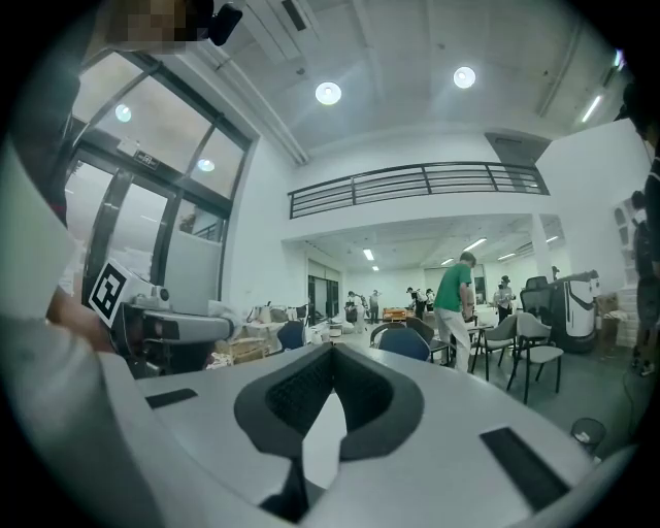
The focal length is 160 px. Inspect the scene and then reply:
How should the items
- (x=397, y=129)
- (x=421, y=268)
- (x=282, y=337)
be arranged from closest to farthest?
(x=282, y=337)
(x=397, y=129)
(x=421, y=268)

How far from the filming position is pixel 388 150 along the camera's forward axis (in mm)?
3220

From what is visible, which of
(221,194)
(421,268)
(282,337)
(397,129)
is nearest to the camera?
(282,337)

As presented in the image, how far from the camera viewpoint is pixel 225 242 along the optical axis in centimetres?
245.1

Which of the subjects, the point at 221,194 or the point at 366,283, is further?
the point at 366,283

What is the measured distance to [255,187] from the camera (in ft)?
9.193

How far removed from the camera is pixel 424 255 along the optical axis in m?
5.531

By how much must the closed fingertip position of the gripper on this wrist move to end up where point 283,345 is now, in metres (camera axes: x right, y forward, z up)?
(-0.669, 1.808, -1.030)

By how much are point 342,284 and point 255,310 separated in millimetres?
4500

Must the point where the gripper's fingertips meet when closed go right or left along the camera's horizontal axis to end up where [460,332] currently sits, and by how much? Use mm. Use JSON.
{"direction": "right", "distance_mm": 1590}

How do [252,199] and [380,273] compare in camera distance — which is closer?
[252,199]

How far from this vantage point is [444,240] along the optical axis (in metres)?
3.768

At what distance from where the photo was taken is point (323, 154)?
3907 millimetres

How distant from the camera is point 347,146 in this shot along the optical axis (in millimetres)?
3662

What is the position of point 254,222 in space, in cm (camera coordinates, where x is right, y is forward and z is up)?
(-153.5, 278.2, 84.6)

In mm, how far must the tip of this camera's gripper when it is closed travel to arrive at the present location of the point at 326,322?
5938

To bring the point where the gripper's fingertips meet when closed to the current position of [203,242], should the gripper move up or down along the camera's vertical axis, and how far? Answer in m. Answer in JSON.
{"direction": "up", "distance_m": 0.436}

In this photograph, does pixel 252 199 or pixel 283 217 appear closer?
pixel 252 199

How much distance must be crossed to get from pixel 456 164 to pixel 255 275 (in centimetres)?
484.0

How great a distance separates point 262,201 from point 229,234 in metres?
1.027

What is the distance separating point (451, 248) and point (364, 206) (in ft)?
12.581

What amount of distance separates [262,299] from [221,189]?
2309 mm

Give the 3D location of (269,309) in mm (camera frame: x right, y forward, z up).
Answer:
(-1006, 2318, -700)

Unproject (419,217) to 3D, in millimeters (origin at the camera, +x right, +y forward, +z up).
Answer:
(1575, 2582, 893)

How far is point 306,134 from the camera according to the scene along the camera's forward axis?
11.035 ft

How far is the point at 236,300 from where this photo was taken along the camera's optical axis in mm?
2313

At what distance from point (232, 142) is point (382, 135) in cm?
363.3
